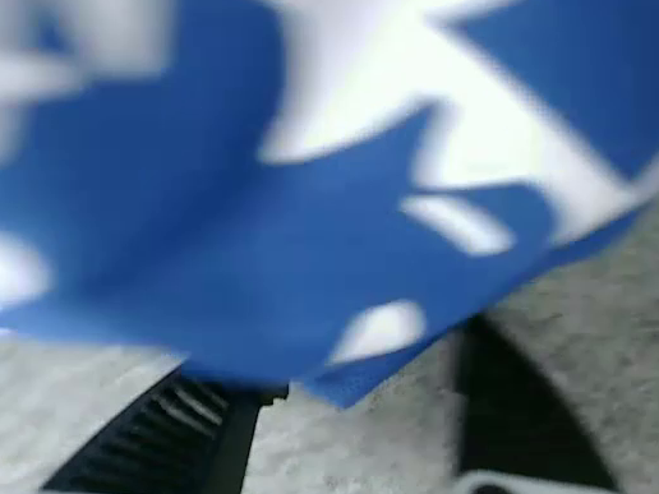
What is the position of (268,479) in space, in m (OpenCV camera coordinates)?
(-0.015, 0.058, 0.146)

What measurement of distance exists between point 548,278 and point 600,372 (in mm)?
27

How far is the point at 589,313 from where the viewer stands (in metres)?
0.131

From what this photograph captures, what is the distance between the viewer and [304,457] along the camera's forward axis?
14.4cm

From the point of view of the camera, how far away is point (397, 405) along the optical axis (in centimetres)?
13.9

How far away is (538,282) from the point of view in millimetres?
129

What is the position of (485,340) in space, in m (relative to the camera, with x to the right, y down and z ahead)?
(0.042, 0.025, 0.158)

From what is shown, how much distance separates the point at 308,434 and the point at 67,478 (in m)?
0.054

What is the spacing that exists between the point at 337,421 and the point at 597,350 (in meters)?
0.061

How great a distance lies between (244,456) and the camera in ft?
0.465

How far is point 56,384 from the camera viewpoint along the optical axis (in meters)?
0.136

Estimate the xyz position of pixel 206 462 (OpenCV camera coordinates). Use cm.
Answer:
(-2.5, 4.4, 12.1)

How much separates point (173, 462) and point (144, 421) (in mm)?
14

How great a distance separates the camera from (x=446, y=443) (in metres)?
0.142

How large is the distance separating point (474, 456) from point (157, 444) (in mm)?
65

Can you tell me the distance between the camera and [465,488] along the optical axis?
4.20 inches

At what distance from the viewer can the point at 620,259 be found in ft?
0.417

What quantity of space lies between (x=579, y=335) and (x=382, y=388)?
4.6cm
